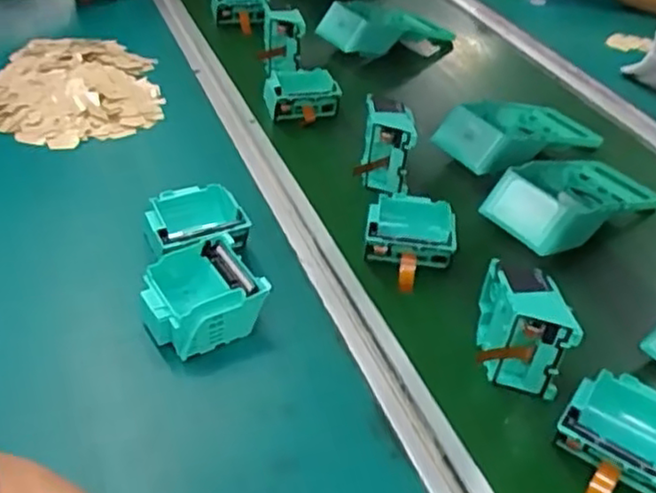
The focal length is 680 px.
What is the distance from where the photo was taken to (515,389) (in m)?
0.48

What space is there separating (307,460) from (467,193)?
335mm

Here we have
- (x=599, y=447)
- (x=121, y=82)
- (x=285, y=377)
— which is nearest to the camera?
(x=599, y=447)

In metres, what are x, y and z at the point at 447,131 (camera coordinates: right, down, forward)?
(0.122, -0.118, 0.701)

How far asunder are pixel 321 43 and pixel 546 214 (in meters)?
0.47

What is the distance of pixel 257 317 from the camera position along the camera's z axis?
1.627 feet

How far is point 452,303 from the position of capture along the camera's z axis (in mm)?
541

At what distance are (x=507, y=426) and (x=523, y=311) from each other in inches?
3.43

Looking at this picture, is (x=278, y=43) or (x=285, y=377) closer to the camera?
(x=285, y=377)

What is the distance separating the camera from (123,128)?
71.9cm

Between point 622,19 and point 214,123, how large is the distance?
721 mm

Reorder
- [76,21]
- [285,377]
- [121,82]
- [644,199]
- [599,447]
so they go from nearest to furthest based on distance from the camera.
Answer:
[599,447]
[285,377]
[644,199]
[121,82]
[76,21]

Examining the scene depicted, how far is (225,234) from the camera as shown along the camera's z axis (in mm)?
535

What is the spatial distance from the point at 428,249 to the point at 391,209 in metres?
0.07

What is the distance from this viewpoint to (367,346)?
49.6cm

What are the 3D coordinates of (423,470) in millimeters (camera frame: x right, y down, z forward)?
(59, 139, 426)

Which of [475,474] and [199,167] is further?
[199,167]

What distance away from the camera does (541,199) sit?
1.944ft

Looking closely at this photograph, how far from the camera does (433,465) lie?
16.90 inches

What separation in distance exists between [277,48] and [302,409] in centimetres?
51.1

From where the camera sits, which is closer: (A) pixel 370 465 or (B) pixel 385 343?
(A) pixel 370 465

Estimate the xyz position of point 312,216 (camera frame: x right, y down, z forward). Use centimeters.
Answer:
(-1.4, -2.7, 61.3)

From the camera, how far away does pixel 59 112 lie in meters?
0.73
